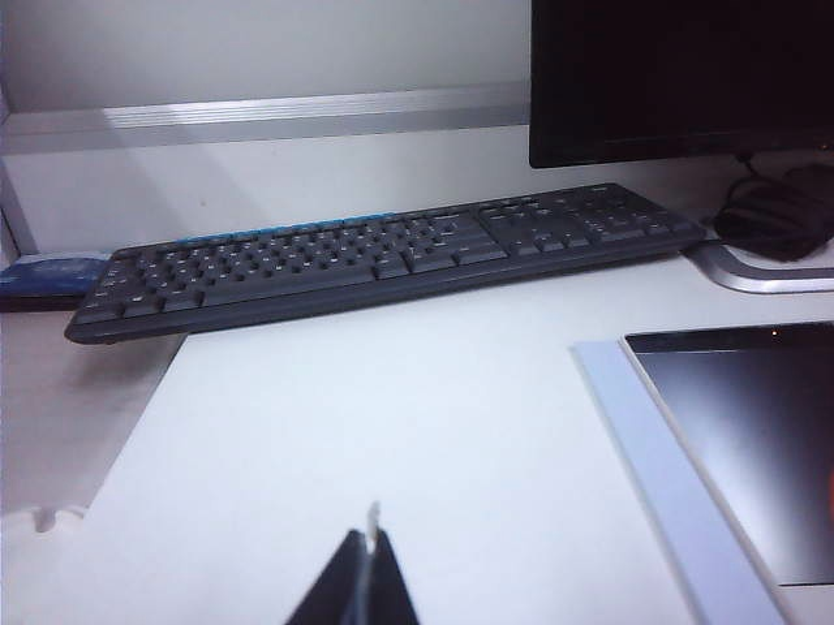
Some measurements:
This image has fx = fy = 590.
The estimated depth of the black keyboard seen at (392, 254) from the camera is 42.2cm.
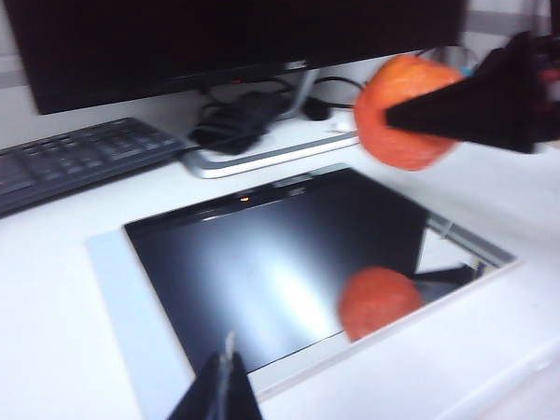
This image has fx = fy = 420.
The estimated depth of the orange seen at (405, 79) from the camera is 26.2cm.
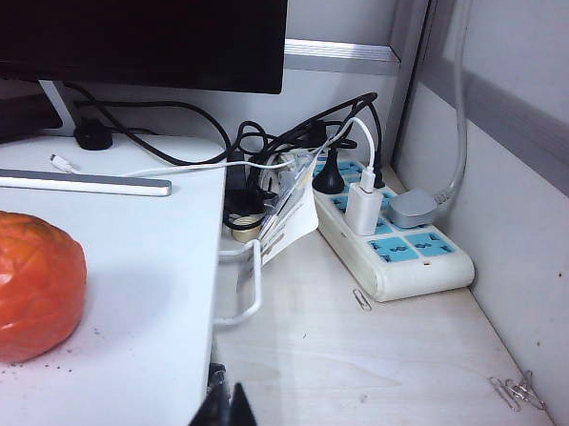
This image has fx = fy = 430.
The estimated depth of the power strip seen at (388, 234) from the camera is 41.2cm.
